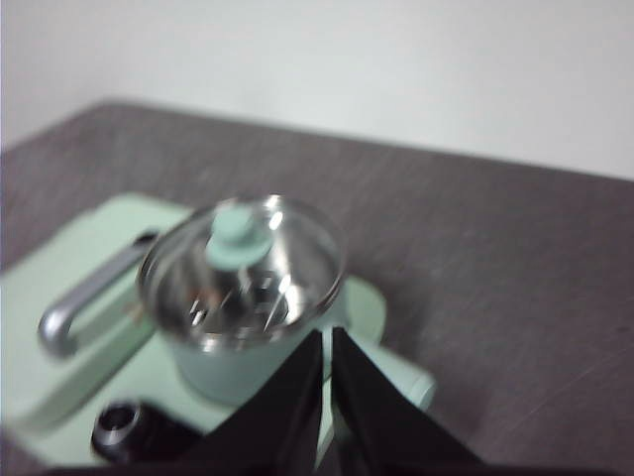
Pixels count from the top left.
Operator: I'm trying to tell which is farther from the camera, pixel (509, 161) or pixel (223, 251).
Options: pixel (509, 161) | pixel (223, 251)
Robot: pixel (509, 161)
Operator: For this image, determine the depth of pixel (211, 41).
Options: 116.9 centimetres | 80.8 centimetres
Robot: 80.8 centimetres
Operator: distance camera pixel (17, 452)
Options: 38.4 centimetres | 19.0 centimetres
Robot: 38.4 centimetres
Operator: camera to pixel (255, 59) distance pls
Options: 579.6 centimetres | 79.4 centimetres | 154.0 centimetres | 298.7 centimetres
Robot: 79.4 centimetres
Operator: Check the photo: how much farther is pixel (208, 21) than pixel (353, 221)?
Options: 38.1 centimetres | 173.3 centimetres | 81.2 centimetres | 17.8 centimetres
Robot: 17.8 centimetres
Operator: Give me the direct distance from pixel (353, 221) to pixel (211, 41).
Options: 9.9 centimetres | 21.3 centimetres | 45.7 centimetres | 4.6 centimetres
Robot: 45.7 centimetres
